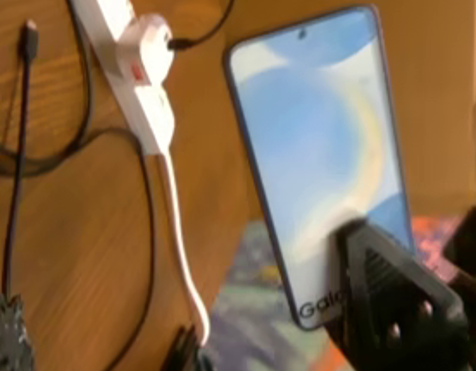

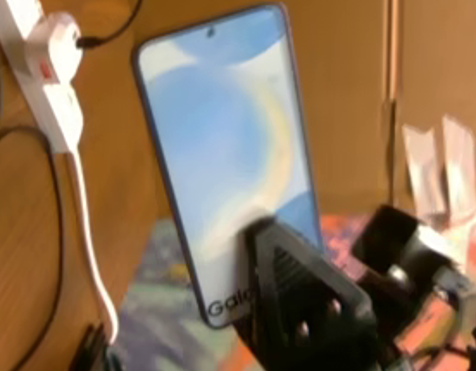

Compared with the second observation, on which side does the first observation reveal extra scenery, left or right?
Left.
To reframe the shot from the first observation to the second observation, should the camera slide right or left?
Right.
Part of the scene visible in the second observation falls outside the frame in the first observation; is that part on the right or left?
Right.
